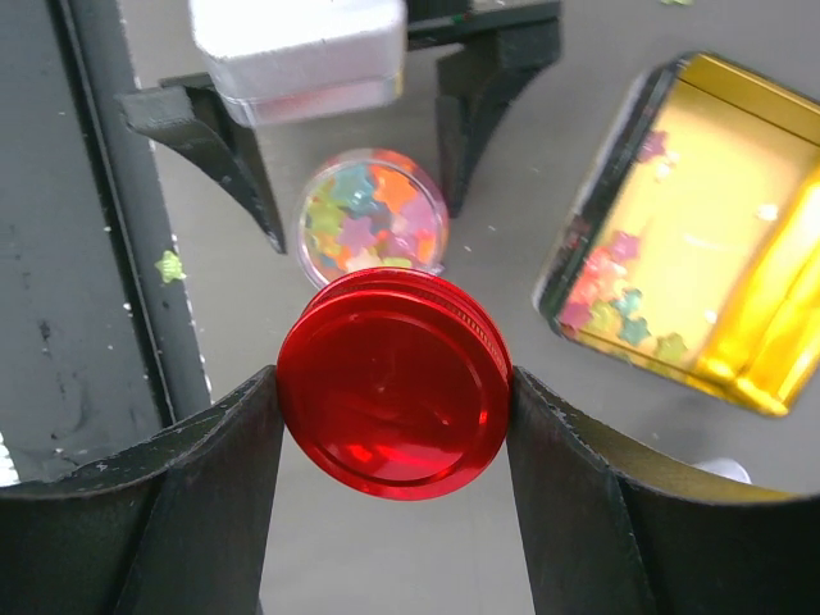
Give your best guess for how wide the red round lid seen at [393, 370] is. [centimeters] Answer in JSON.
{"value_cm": 6.2}
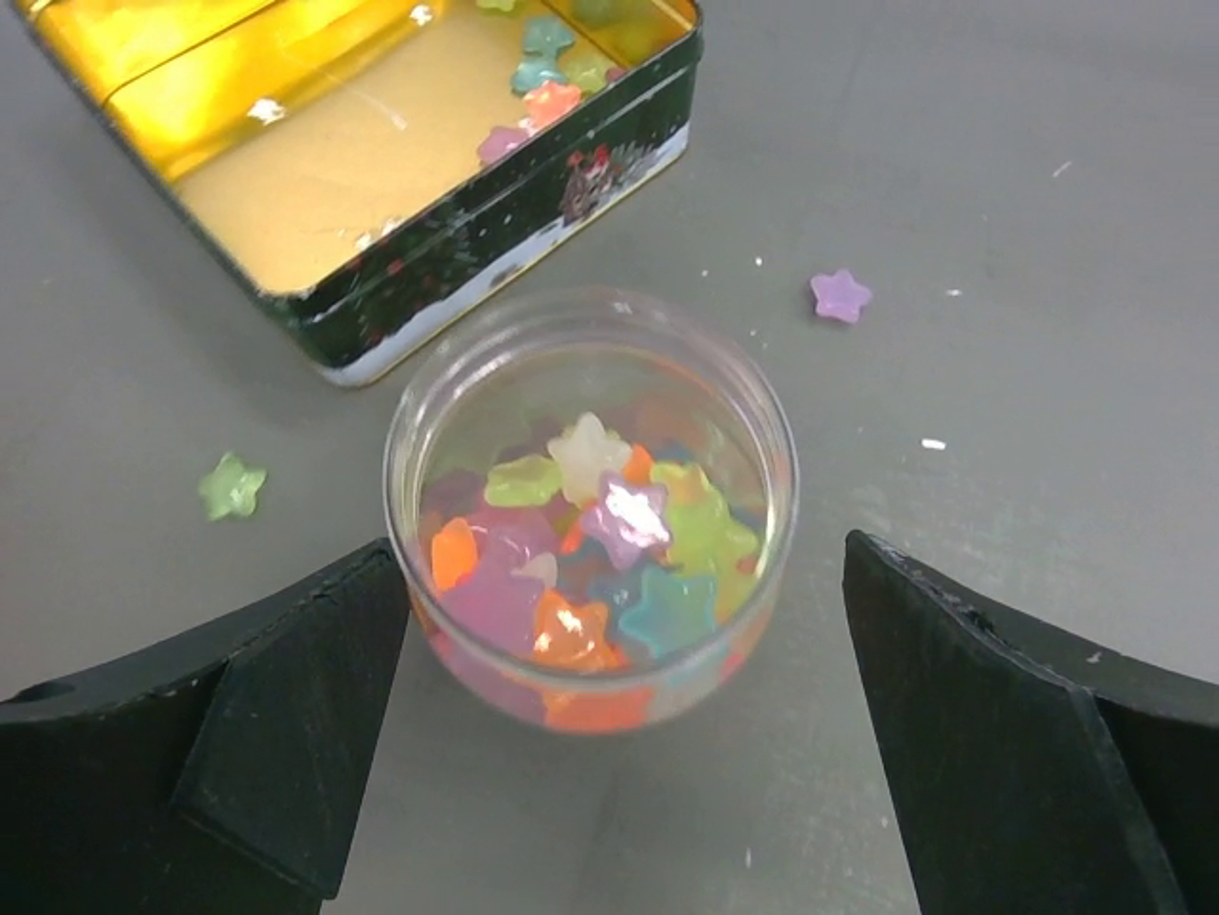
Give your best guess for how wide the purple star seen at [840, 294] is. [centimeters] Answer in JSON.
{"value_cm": 2.1}
